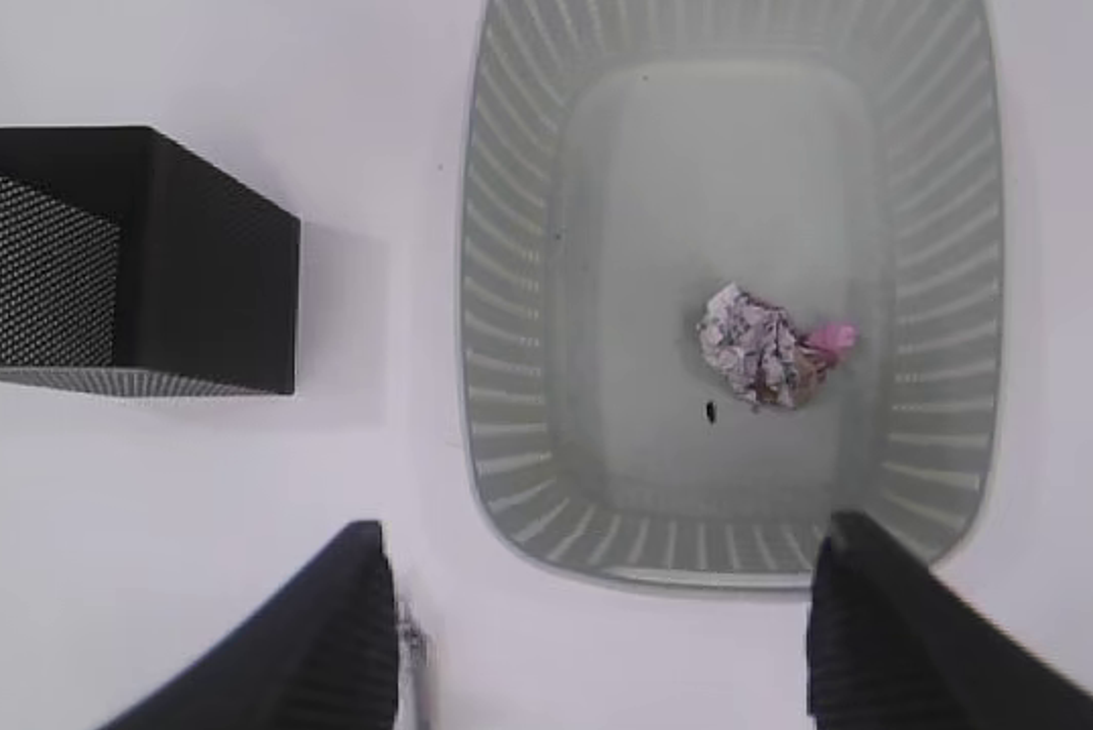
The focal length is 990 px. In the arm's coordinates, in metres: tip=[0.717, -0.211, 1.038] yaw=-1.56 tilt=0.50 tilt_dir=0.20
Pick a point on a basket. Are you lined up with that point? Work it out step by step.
Basket: pixel (750, 100)
Where the gripper would land: (651, 445)
Gap right in the picture ≈ 0.038 m
Gap up in the picture ≈ 0.133 m
Picture right, in the arm's axes = (cos(yaw), sin(yaw)) = (cos(-1.56), sin(-1.56)) = (0.011, -1.000)
Picture up, in the arm's axes = (-sin(yaw), cos(yaw)) = (1.000, 0.011)
Move = gap right × picture right + gap up × picture up = 0.038 × (0.011, -1.000) + 0.133 × (1.000, 0.011) = (0.133, -0.037) m
New position = tip + move = (0.717, -0.211) + (0.133, -0.037) = (0.850, -0.248) m
Length of the move = √(0.133² + (-0.037)²) = 0.138 m
Lined up (within 0.02 m)? 0.138 ≥ 0.02, so no
